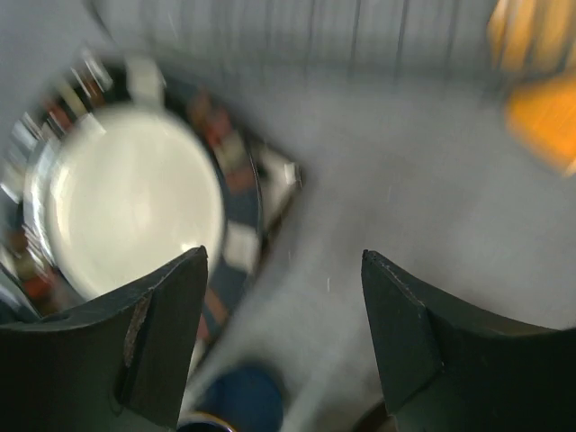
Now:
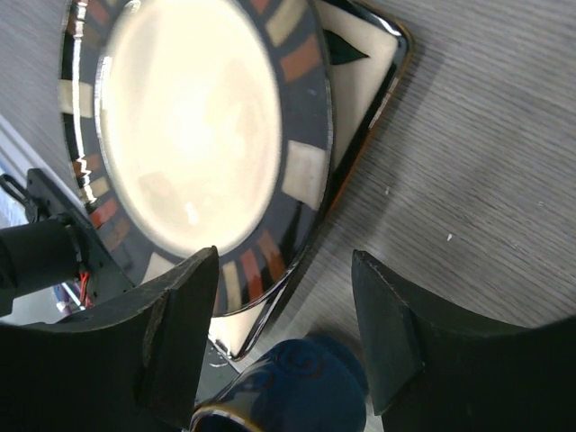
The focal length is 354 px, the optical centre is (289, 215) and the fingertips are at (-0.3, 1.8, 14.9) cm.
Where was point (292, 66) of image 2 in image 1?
[234, 182]
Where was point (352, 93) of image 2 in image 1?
[269, 199]
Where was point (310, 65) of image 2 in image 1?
[248, 182]
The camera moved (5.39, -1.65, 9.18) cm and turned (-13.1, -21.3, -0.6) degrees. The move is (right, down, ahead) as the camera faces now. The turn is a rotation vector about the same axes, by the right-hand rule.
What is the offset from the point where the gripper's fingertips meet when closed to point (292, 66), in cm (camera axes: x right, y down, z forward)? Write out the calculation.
Same point in image 1: (234, 182)
Lens distortion: small
With the camera's turn undone = (234, 182) rotated by (13.1, 21.3, 0.6) degrees = (369, 95)
Parallax in x = 369 - 292 = 77 px
Pixels from centre = 369 - 289 = 80 px
Depth = (focal length * move right - pixels from centre * move ahead) / parallax = (354 * 5.39 - 80 * 9.18) / 77 = (1908.06 - 734.4) / 77 = 1173.66 / 77 = 15.2 cm
Right of the camera = (x - centre x) * depth / focal length = (292 - 289) * 15.2 / 354 = 0.1 cm
Down from the camera = (y - centre y) * depth / focal length = (66 - 215) * 15.2 / 354 = -6.4 cm
From the fingertips = (right, down, depth) - fingertips = (0.1, -6.4, 15.2) - (-0.3, 1.8, 14.9) = (0.4, -8.2, 0.3) cm
If I closed now, would that point be between the fingertips? no
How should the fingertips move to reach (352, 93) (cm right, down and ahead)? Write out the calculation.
Same point in image 1: (269, 199)
Lens distortion: small
With the camera's turn undone = (269, 199) rotated by (13.1, 21.3, 0.6) degrees = (408, 112)
Parallax in x = 408 - 352 = 56 px
Pixels from centre = 408 - 289 = 119 px
Depth = (focal length * move right - pixels from centre * move ahead) / parallax = (354 * 5.39 - 119 * 9.18) / 56 = (1908.06 - 1092.42) / 56 = 815.64 / 56 = 14.6 cm
Right of the camera = (x - centre x) * depth / focal length = (352 - 289) * 14.6 / 354 = 2.6 cm
Down from the camera = (y - centre y) * depth / focal length = (93 - 215) * 14.6 / 354 = -5.0 cm
From the fingertips = (right, down, depth) - fingertips = (2.6, -5.0, 14.6) - (-0.3, 1.8, 14.9) = (2.9, -6.8, -0.3) cm
If I closed now, would that point be between the fingertips? no
